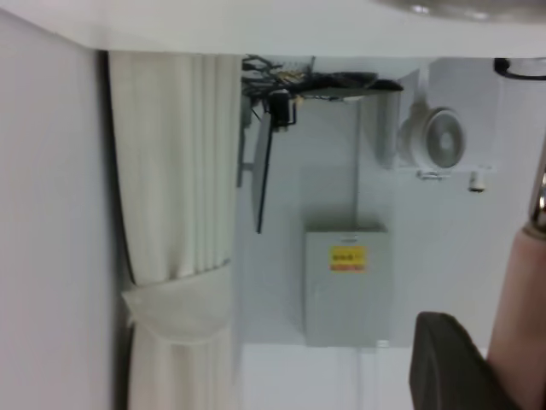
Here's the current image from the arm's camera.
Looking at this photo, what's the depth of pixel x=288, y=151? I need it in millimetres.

2458

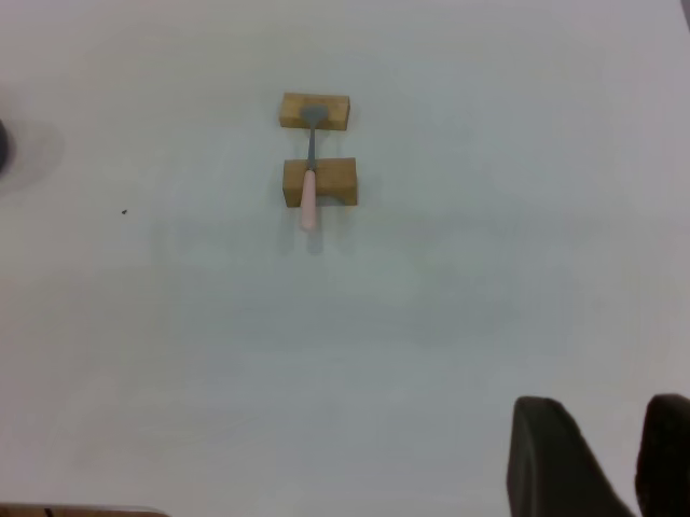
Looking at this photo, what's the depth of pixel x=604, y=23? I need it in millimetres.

637

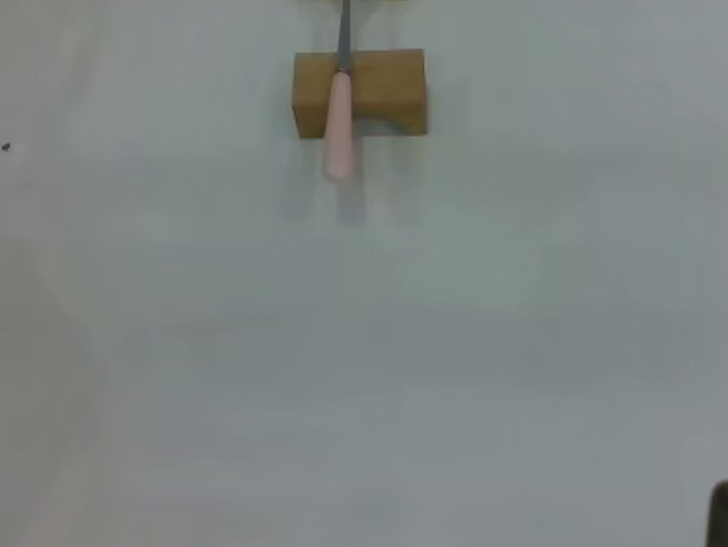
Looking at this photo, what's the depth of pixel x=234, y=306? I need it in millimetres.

516

